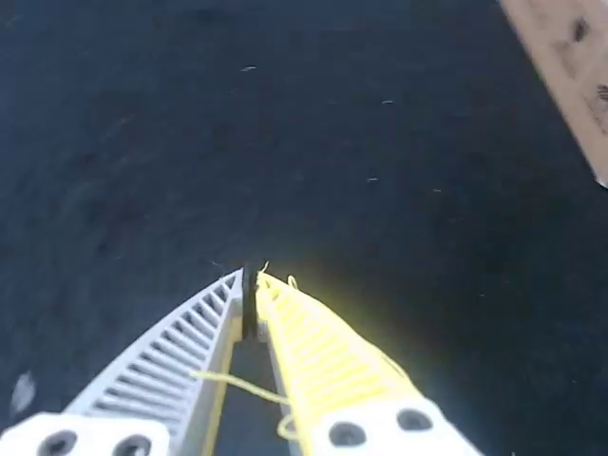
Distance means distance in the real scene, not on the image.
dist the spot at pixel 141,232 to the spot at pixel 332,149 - 100 mm.
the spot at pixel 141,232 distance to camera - 198 mm.
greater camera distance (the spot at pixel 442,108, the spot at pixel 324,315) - The spot at pixel 442,108.
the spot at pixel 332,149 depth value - 215 mm.
